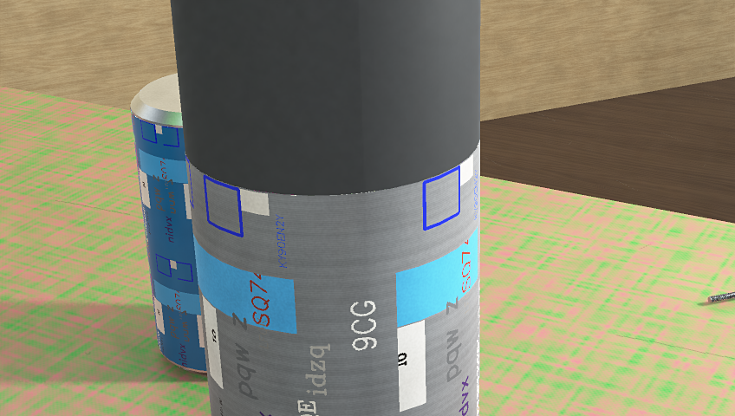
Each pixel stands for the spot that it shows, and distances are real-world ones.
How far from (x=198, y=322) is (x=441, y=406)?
0.602 ft

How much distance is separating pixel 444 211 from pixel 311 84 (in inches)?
2.23

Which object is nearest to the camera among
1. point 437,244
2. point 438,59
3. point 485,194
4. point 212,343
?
point 438,59

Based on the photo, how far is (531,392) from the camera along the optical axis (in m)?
0.528

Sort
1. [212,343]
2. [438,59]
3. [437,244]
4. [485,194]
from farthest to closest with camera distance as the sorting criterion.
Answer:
[485,194]
[212,343]
[437,244]
[438,59]

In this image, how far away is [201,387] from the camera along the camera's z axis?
0.540 m

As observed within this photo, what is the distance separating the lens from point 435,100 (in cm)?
33.7

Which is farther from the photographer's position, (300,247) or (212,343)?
(212,343)

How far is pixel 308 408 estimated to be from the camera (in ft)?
1.195

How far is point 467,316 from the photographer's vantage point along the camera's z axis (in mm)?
377

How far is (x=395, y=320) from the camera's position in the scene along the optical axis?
0.355 meters

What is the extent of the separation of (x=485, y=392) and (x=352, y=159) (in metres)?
0.224

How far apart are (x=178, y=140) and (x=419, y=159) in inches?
7.24

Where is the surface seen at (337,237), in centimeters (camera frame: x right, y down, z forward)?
(-0.8, 0.8, 34.1)

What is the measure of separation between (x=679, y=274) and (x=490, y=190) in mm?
140

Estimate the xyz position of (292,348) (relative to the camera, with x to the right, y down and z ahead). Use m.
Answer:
(-0.021, 0.040, 0.357)

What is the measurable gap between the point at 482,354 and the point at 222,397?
7.79 inches

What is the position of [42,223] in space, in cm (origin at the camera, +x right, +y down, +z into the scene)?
(-18.2, 0.9, 70.3)

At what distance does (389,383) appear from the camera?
14.28 inches

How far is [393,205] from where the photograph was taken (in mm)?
341

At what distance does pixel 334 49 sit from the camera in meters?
0.319

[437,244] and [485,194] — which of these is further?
[485,194]
